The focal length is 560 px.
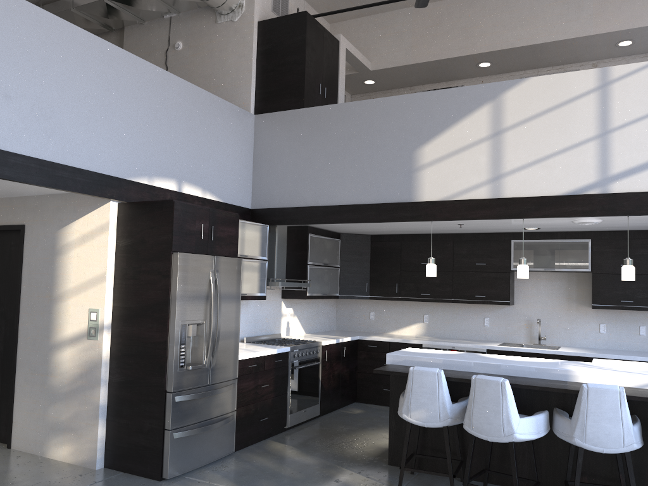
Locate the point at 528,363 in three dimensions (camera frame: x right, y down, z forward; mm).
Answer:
(1667, 911, 4570)

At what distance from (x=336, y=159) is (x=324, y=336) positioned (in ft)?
8.10

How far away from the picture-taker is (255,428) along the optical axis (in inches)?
211

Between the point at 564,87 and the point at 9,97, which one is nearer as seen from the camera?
the point at 9,97

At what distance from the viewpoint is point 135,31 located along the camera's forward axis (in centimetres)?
747

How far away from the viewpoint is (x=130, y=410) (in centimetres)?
451

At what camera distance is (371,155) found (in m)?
5.79

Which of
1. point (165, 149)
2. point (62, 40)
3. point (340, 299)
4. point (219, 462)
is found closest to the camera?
point (62, 40)

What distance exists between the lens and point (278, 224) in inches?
245

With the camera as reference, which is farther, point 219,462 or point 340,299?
point 340,299

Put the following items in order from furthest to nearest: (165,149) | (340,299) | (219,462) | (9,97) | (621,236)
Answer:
1. (340,299)
2. (621,236)
3. (165,149)
4. (219,462)
5. (9,97)

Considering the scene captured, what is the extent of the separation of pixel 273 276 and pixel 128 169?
2152 millimetres

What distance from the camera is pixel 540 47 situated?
7050 millimetres

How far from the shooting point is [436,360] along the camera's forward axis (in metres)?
4.76

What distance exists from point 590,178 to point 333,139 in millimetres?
2560

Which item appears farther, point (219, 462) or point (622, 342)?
point (622, 342)

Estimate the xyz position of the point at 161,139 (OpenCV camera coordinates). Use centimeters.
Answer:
(-150, -103, 517)

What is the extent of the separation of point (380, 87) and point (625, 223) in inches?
167

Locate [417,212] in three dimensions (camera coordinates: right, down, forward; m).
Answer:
(0.91, -0.38, 5.50)

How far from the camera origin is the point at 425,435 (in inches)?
187

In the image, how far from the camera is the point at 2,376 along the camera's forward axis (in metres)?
5.25

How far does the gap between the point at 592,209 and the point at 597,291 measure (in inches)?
83.9

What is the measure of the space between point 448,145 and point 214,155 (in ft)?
7.85
